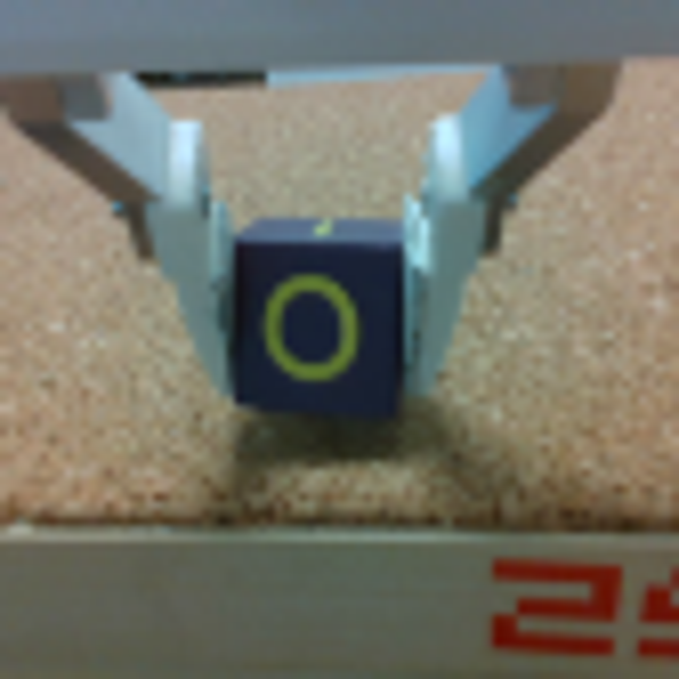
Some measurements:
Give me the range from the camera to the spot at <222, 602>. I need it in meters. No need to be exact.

0.18

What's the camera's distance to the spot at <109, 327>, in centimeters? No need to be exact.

25

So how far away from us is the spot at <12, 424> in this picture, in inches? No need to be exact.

8

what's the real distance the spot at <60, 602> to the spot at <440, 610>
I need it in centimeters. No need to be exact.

8

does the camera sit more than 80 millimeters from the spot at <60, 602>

yes

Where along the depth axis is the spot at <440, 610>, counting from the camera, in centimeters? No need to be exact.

17

